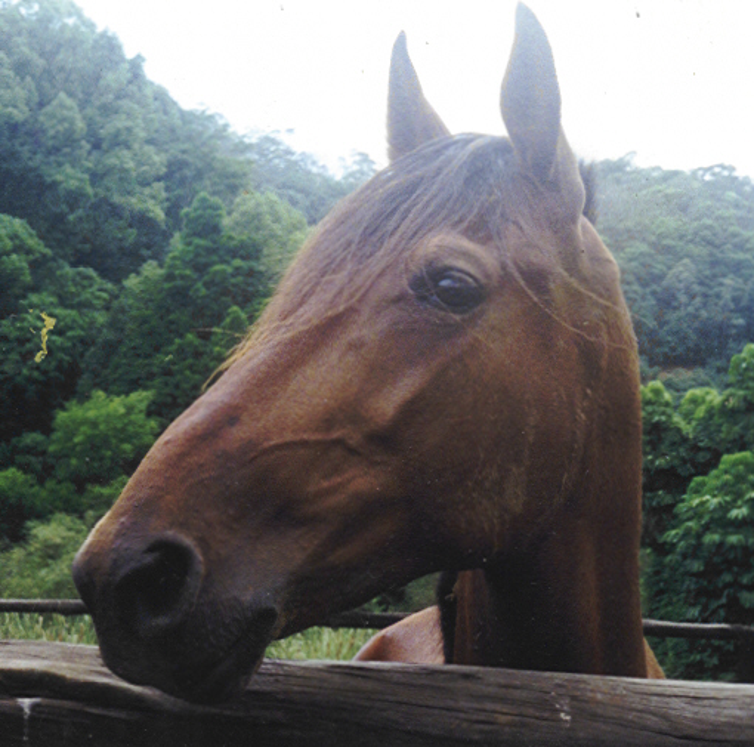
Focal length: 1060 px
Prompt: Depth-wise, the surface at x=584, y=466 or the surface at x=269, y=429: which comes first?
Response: the surface at x=269, y=429

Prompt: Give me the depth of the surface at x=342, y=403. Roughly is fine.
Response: 97 centimeters

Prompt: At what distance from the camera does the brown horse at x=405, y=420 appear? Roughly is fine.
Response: 98 centimeters

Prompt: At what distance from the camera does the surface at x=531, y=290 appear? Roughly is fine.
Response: 106 centimeters

